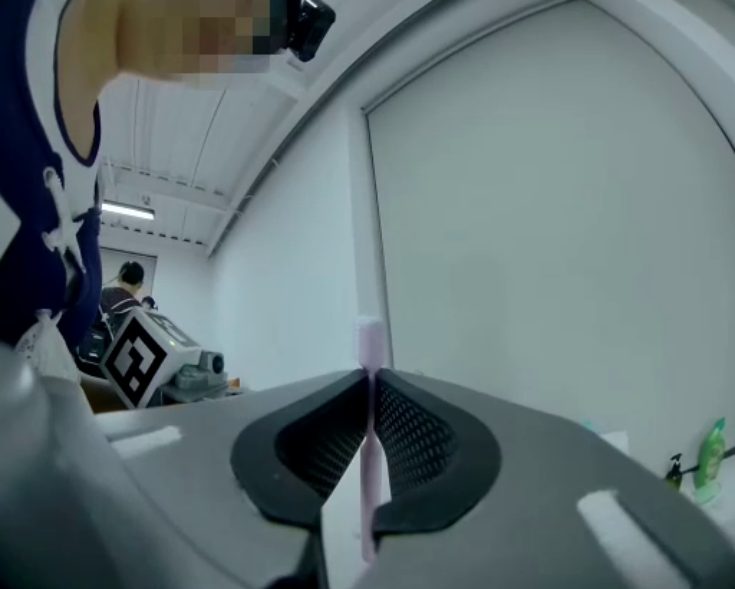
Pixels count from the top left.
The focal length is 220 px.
[request] checking depth order, the spot at pixel (570, 359) or the slim pink toothbrush at (371, 341) nearer the camera?
[reply] The slim pink toothbrush at (371, 341).
[request] From this vantage point, how far off is the spot at pixel (297, 371)?
[reply] 111.5 cm.
[request] Say the depth of the spot at pixel (435, 201).
[reply] 79.9 cm.
[request] How do the spot at pixel (247, 308) and the spot at pixel (450, 188) compare, which is closer to the camera?
[reply] The spot at pixel (450, 188).
[request] In this picture, how far from the camera is the spot at pixel (409, 262)?
[reply] 86.7 cm.
[request] Any idea how far the spot at pixel (247, 308) is from the slim pink toothbrush at (371, 341)?
[reply] 201.8 cm.
[request] Tell me the distance from the viewpoint to the spot at pixel (514, 117).
[reply] 56.1 cm.
